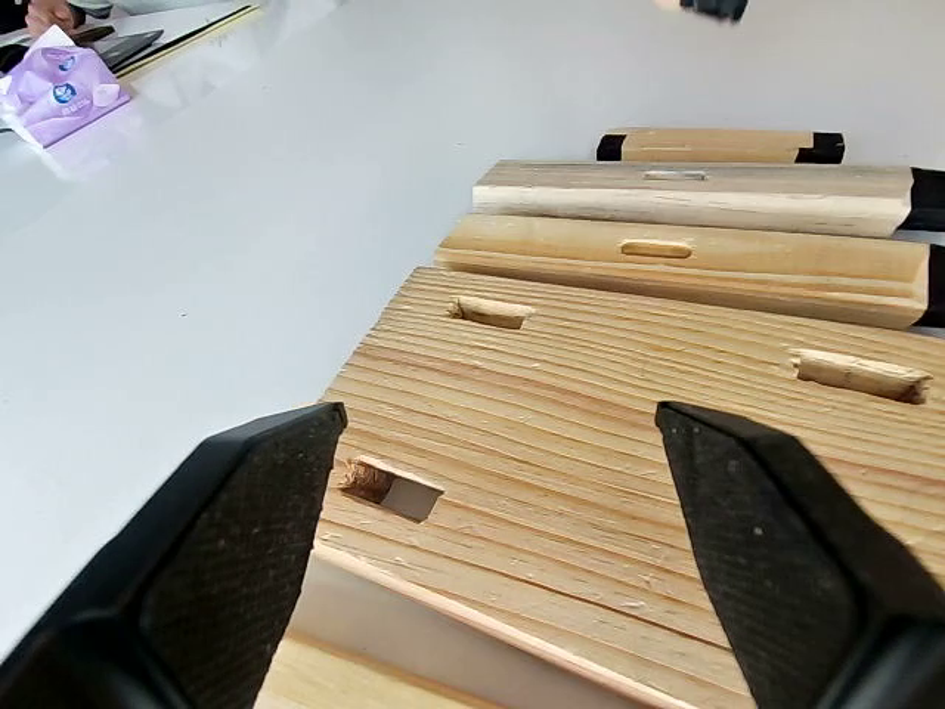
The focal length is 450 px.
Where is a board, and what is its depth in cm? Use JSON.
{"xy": [552, 532], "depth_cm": 13.6}
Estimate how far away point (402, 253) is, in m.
0.27
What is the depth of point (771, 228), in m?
0.21
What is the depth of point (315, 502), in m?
0.08
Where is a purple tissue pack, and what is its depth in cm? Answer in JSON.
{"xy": [61, 89], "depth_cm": 49.4}
